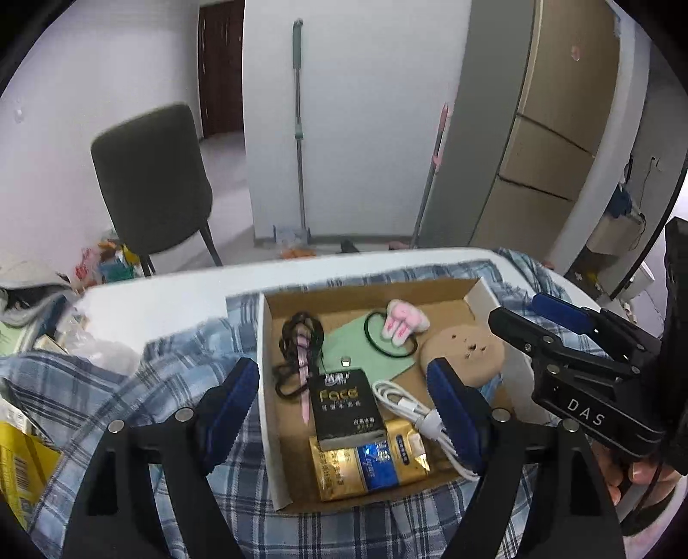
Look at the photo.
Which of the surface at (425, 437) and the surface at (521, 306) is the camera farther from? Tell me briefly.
That's the surface at (521, 306).

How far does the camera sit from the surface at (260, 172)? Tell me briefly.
The surface at (260, 172) sits about 113.8 centimetres away.

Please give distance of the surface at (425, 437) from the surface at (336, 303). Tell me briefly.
About 15.3 centimetres.

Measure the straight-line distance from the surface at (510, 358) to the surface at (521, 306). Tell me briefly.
Close to 9.6 centimetres.

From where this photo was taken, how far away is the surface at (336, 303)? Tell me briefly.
26.3 centimetres, roughly.

